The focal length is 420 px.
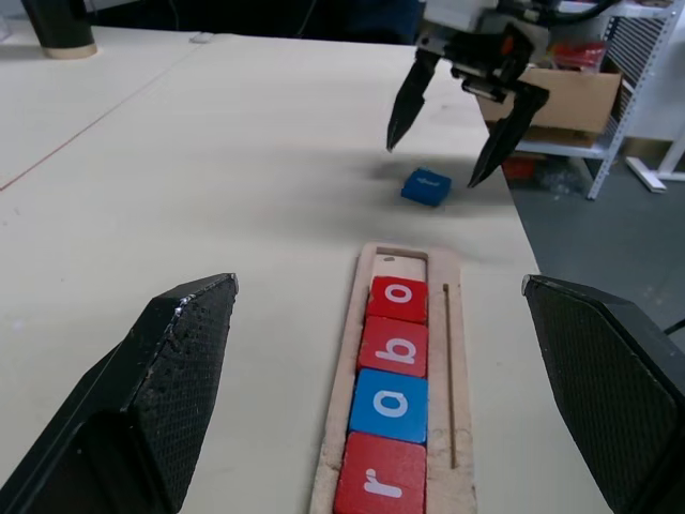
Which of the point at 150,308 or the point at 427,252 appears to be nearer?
the point at 150,308

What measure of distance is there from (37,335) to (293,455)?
15.0 centimetres

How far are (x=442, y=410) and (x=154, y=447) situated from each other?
0.490 feet

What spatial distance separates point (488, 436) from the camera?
183 millimetres

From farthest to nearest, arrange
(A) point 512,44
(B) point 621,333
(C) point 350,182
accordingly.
(C) point 350,182, (A) point 512,44, (B) point 621,333

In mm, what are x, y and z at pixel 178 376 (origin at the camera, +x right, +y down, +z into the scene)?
(-28, 20, 69)

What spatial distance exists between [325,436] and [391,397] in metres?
0.032

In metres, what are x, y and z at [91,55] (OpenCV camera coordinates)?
(-0.373, -0.293, 0.600)

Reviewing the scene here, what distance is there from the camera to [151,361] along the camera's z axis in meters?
0.062

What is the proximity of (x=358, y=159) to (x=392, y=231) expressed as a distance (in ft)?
0.354

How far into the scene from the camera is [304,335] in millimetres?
220

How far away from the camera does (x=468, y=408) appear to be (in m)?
0.190

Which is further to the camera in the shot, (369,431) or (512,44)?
(512,44)

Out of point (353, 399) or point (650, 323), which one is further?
point (353, 399)

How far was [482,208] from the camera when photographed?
32.8cm

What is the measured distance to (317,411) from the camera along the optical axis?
187 millimetres

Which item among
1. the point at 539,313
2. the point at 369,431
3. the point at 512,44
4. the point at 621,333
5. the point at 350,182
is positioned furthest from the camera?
the point at 350,182

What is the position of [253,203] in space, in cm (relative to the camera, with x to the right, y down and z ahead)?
(-7.0, -3.9, 31.2)

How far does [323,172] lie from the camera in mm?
354

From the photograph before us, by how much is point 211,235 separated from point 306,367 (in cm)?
12.5

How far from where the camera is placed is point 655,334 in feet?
0.226

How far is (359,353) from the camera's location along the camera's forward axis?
20.7cm

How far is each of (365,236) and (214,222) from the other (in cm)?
10.5
